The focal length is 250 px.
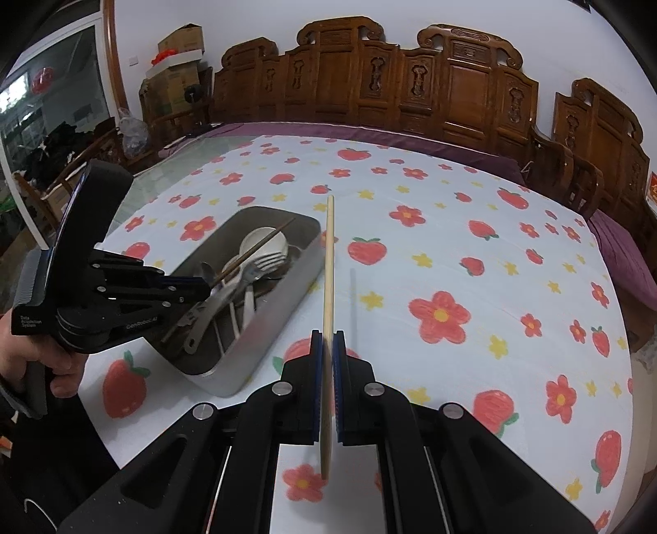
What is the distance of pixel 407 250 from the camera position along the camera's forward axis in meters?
0.316

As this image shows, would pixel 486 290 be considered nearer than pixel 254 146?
Yes

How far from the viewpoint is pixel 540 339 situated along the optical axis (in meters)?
0.209

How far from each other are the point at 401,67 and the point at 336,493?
1.451m

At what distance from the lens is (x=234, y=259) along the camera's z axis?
30.5cm

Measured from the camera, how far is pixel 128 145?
1.204m

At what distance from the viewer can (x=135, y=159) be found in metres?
1.269

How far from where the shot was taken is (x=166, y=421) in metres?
0.177

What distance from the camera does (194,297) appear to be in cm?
20.2

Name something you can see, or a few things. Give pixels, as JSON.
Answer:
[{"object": "pale chopstick", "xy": [328, 263]}]

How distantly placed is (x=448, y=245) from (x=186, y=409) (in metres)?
0.369

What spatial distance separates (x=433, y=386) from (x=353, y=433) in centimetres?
16.5

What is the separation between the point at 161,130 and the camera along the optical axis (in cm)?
128.4

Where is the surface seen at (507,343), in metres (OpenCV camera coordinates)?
(0.193, 0.071, 0.214)

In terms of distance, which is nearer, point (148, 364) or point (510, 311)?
point (148, 364)

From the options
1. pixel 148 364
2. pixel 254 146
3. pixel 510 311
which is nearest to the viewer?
pixel 148 364

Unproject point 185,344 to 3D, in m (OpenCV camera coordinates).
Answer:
(-0.144, 0.068, 0.223)

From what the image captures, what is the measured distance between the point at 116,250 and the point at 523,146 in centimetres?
148.8
